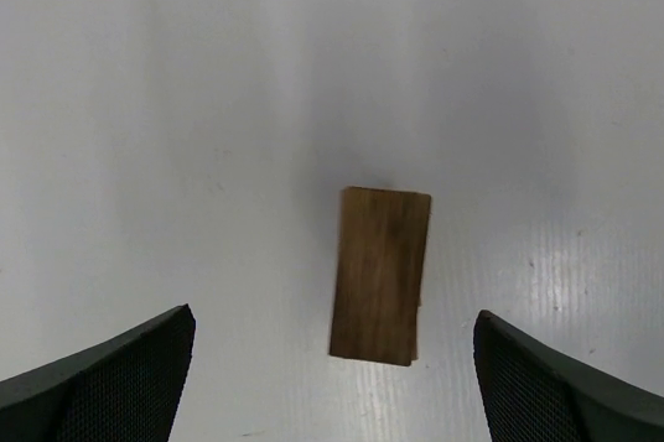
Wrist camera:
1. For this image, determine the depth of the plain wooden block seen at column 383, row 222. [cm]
18.1 centimeters
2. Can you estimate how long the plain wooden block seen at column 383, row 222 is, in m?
0.065 meters
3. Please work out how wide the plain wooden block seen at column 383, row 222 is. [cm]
3.1 centimeters
